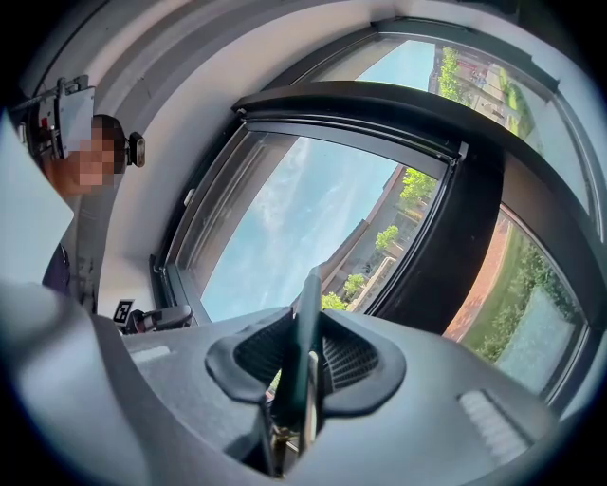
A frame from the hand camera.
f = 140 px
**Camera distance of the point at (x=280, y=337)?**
I'd estimate 8.1cm.

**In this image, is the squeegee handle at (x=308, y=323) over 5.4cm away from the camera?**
yes

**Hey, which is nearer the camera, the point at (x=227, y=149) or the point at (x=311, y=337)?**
The point at (x=311, y=337), by the look of it.

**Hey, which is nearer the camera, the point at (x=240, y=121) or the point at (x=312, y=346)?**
The point at (x=312, y=346), by the look of it.

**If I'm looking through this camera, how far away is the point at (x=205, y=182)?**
Depth: 46.4cm.

